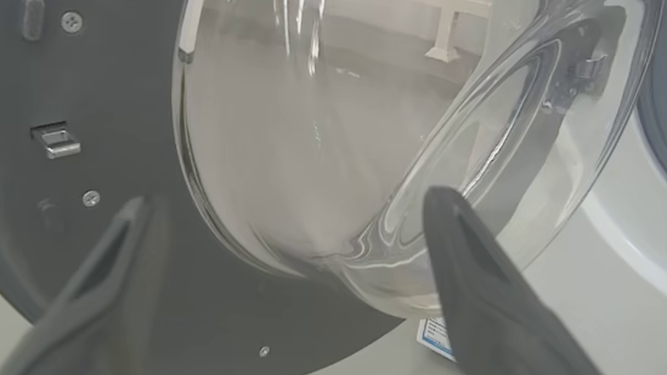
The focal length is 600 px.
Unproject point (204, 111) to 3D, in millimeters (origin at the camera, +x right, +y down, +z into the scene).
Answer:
(-66, -39, 300)

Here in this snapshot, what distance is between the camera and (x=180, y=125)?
0.297 meters

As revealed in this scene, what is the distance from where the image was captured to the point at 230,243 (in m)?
0.346

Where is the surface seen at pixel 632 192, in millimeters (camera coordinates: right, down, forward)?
(295, 4, 592)

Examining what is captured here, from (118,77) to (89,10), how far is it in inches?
1.33

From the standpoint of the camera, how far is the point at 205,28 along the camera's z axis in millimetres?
278

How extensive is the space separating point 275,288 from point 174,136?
0.428 ft

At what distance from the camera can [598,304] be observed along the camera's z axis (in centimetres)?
63.1

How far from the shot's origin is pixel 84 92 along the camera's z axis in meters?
0.261

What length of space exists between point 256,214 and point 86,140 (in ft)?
0.343

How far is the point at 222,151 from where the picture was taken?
31.5 cm

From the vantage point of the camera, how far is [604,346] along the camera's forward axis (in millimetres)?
639

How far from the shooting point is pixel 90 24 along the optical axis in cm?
24.8

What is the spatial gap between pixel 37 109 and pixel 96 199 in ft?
0.184

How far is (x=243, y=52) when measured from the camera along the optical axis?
0.290 m

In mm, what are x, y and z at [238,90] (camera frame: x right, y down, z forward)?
(-49, -50, 300)
